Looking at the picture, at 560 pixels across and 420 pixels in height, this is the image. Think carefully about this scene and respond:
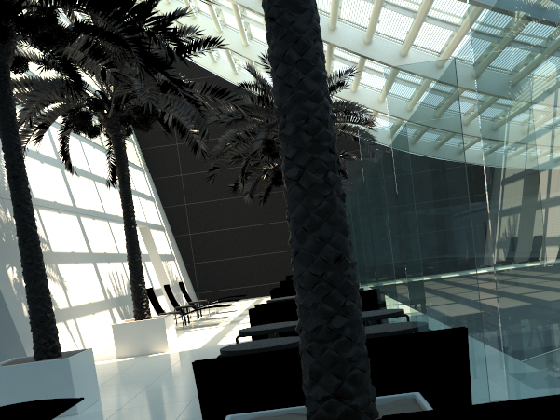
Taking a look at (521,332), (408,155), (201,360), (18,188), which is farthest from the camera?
(18,188)

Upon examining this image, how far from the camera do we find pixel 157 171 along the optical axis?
113 feet

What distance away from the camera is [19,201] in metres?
9.51

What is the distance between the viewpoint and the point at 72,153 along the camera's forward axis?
2218 cm

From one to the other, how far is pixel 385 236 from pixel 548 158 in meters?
5.68

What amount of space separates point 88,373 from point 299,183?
659 centimetres

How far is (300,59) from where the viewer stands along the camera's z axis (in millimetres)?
3674

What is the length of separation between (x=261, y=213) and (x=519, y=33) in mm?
31058

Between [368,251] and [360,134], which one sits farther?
[368,251]

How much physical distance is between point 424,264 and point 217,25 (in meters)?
22.2

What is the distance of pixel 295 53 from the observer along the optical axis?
3.67 m

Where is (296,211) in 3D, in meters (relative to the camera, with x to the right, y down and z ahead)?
(0.07, 0.01, 3.64)

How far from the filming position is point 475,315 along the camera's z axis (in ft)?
19.3

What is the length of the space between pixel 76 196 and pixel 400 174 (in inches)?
631

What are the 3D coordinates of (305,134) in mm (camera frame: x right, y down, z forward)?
(109, -318, 3640)

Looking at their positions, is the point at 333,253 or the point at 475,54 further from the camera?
the point at 333,253

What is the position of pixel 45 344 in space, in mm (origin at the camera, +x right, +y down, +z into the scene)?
(-2745, 1553, 9358)

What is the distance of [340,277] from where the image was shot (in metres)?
3.59

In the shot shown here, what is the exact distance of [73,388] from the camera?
28.9 ft

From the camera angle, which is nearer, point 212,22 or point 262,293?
point 212,22

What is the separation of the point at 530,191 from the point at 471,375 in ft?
10.1

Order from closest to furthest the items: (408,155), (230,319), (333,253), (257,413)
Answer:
(333,253) < (257,413) < (408,155) < (230,319)

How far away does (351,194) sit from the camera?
11.6 meters
